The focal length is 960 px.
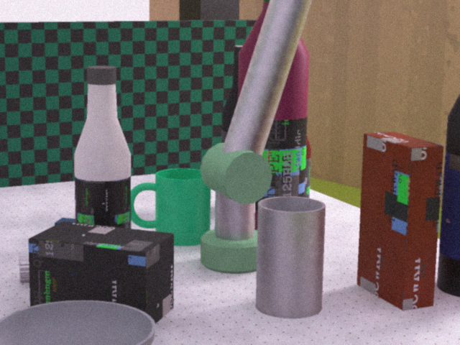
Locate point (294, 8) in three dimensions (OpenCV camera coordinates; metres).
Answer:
(0.071, -0.180, 1.057)

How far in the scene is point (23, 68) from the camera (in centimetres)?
145.6

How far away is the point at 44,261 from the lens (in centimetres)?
92.0

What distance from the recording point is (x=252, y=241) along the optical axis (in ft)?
3.552

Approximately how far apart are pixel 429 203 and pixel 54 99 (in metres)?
0.724

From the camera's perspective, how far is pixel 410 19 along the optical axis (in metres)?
4.708

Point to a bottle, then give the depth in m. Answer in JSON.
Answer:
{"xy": [102, 157], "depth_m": 1.001}

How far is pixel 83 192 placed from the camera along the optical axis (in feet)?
3.324

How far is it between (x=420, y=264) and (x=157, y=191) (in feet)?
1.192

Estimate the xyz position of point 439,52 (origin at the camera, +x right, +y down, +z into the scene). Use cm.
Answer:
(100.4, -57.7, 460.5)

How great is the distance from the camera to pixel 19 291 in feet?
3.305

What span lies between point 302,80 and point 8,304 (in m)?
0.450

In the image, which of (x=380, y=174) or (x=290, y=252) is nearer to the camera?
(x=290, y=252)

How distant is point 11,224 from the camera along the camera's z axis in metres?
1.267

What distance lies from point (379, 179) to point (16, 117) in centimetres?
68.0

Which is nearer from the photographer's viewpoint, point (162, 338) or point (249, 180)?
point (162, 338)

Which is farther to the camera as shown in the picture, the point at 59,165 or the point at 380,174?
the point at 59,165

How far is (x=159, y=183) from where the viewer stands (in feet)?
3.869
